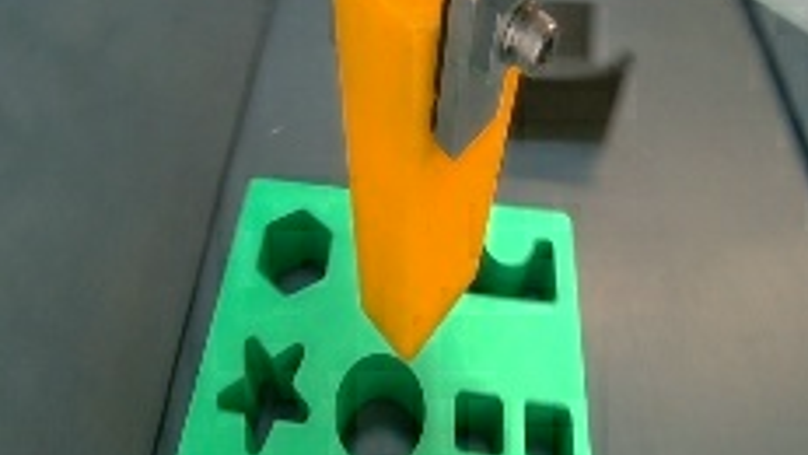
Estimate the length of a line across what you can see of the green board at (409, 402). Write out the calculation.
Actual span ~ 22.8 cm
Edges: (194, 402), (585, 402)
Span in pixels = 585 - 194 = 391 px
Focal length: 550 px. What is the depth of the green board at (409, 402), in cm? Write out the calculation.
Distance from the camera = focal length * actual span / span in pixels = 550 * 22.8 / 391 = 32.1 cm
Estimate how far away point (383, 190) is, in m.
0.167
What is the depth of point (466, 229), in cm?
20.2
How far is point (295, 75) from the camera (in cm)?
53.0
